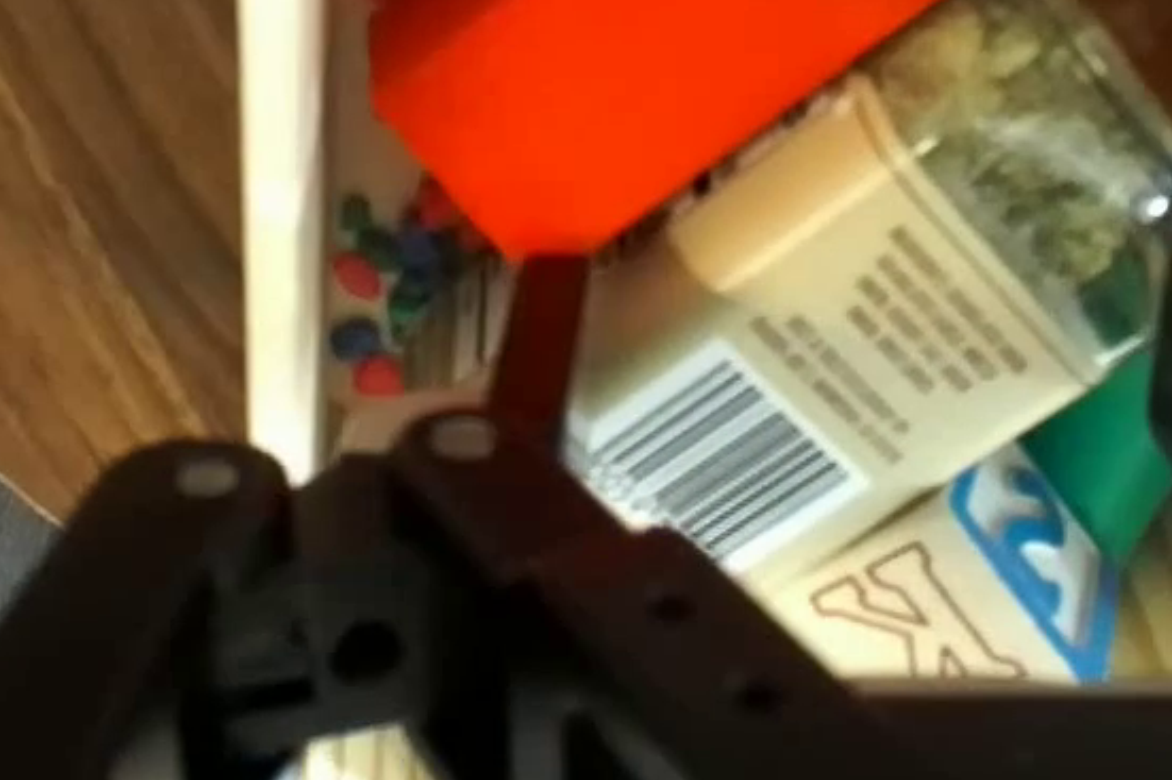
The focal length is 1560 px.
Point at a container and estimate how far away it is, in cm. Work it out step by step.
Position in the image: (890, 294)
Opposite edges: (803, 111), (1070, 400)
Span in the image = √((1070 − 803)² + (400 − 111)²) = 393 px
Actual span ≈ 4.4 cm
Distance = focal length × actual span / span in the image = 1560 × 4.4 / 393 = 17.5 cm
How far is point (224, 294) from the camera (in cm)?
21.6
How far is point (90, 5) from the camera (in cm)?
19.1
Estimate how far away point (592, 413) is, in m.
0.17
